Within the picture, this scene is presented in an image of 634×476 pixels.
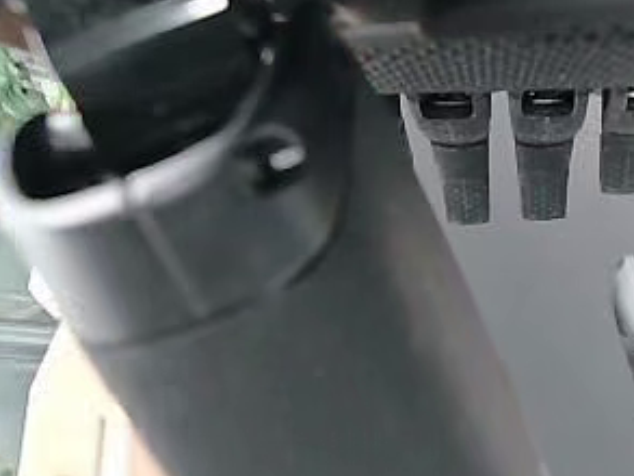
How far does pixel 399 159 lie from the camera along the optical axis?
0.220 ft

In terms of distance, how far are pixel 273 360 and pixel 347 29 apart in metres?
0.03

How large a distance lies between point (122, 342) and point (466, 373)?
1.34 inches

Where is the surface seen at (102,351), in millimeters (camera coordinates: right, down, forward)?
(-19, 10, 66)

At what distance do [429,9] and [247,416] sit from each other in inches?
1.69

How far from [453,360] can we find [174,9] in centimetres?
4.2

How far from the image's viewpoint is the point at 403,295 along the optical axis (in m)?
0.06

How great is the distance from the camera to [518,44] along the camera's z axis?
7.4 cm

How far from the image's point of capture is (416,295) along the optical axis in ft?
0.21

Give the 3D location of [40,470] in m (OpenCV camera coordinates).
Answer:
(-0.264, 0.231, 0.718)

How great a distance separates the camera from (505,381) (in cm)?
7.9

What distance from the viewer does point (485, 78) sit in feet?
0.28

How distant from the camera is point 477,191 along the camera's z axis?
0.16 m

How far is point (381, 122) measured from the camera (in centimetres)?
6.6

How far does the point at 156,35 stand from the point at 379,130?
0.02m

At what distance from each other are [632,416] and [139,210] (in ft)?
1.74

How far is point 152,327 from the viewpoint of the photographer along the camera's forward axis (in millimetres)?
62

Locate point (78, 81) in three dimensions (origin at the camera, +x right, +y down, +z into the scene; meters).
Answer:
(-0.018, -0.012, 0.059)
